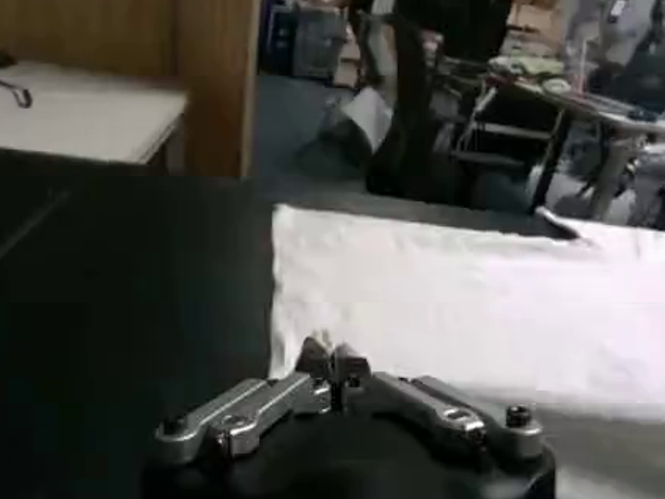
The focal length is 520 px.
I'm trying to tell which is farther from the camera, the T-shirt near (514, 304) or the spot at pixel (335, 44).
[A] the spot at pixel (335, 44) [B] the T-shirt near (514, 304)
[A] the spot at pixel (335, 44)
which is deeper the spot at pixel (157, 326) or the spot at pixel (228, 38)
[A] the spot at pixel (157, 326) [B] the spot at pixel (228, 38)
[B] the spot at pixel (228, 38)
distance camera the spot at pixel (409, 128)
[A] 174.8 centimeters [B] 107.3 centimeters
[A] 174.8 centimeters
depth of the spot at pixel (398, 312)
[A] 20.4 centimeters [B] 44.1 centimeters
[B] 44.1 centimeters
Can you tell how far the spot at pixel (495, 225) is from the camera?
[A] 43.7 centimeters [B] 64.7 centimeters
[B] 64.7 centimeters
